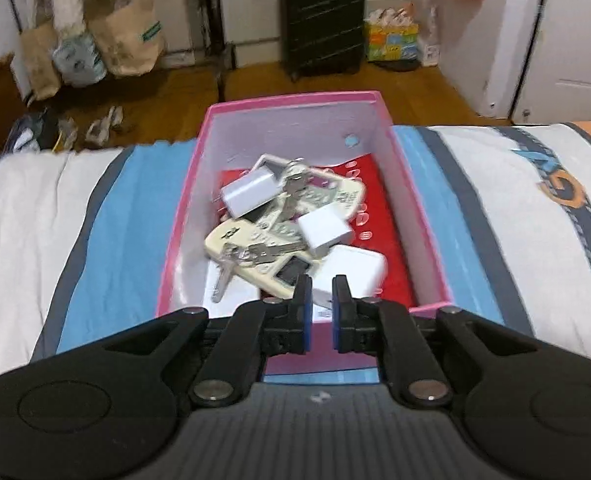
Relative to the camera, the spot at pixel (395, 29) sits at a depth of 1455 mm.
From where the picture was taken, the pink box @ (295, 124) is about 420 mm away.
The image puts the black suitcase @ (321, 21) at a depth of 1293 mm.
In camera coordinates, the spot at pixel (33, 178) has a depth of 498 mm.
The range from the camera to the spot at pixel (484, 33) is 1106 mm.
